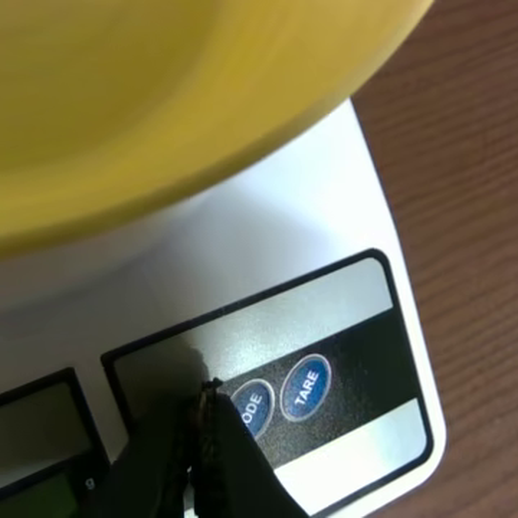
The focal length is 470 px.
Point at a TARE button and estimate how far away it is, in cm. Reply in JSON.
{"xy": [307, 386], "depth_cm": 10.4}
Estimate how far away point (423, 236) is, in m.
0.136
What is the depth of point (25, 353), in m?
0.088
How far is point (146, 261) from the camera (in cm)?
9.4
